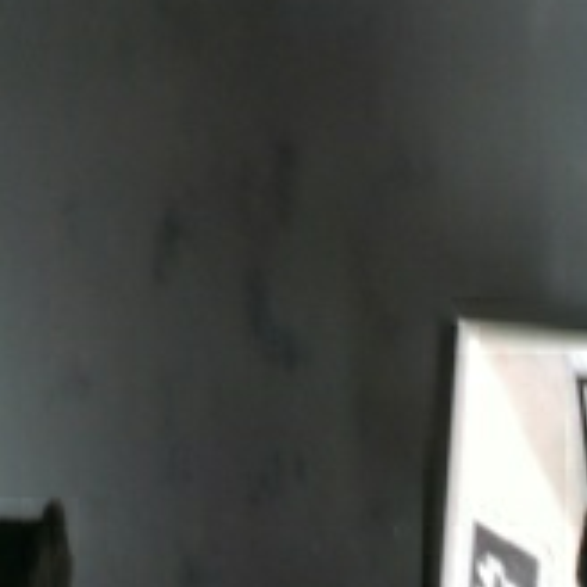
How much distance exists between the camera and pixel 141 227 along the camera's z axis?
0.18 m

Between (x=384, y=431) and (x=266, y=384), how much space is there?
4.1 cm

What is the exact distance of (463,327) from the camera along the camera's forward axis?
0.620ft

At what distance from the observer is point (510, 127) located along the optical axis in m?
0.18

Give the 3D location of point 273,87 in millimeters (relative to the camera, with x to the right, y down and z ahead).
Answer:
(-6, -36, 176)

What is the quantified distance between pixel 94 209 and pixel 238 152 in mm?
47

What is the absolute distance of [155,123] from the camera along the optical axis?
17.6cm

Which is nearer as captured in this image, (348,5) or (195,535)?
(348,5)

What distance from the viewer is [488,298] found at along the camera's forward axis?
18.9 cm

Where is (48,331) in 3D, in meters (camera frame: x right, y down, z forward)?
(-0.079, 0.007, 0.183)

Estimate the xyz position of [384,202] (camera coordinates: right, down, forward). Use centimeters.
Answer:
(3.0, -1.7, 18.3)

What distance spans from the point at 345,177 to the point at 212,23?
1.95 inches

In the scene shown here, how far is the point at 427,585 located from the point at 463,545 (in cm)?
1.6

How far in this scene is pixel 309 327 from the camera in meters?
0.19

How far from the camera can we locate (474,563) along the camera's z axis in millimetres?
194

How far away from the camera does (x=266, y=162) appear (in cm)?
17.9

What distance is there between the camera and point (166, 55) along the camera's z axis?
0.17 meters

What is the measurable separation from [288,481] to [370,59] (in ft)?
0.27

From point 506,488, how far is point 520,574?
16 mm
